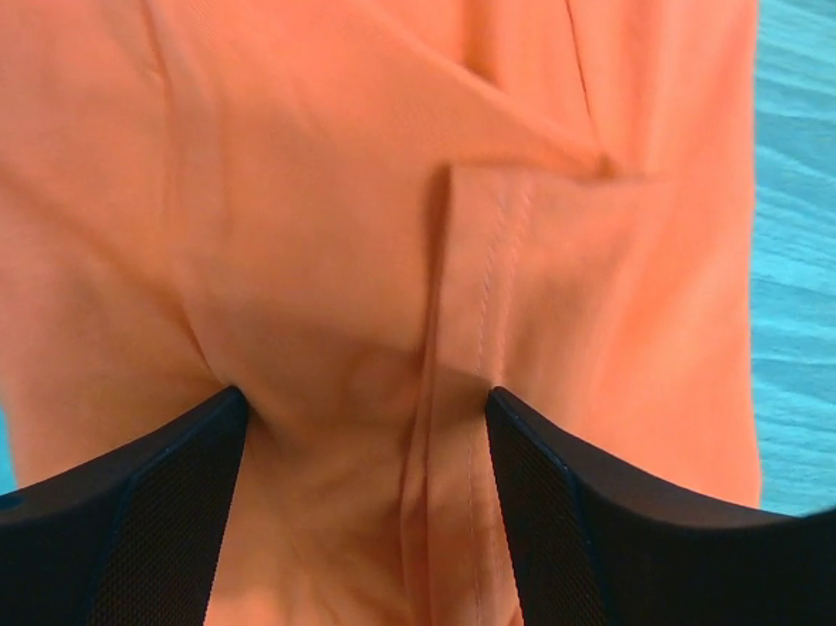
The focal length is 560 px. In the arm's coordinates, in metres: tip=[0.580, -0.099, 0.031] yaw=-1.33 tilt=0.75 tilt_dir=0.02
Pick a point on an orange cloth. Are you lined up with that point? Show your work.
Orange cloth: at (364, 206)
Where the gripper would land if lowered vertically: (363, 390)
Offset right in the picture ≈ 0.001 m
Offset up in the picture ≈ 0.049 m
Picture right, in the arm's axes = (cos(yaw), sin(yaw)) = (cos(-1.33), sin(-1.33)) = (0.238, -0.971)
Picture up, in the arm's axes = (-sin(yaw), cos(yaw)) = (0.971, 0.238)
Move = offset right × picture right + offset up × picture up = 0.001 × (0.238, -0.971) + 0.049 × (0.971, 0.238) = (0.048, 0.011) m
Target = tip + move = (0.580, -0.099) + (0.048, 0.011) = (0.628, -0.088) m
Length of the move = √(0.048² + 0.011²) = 0.049 m
Lined up (within 0.02 m)? 0.049 ≥ 0.02, so no
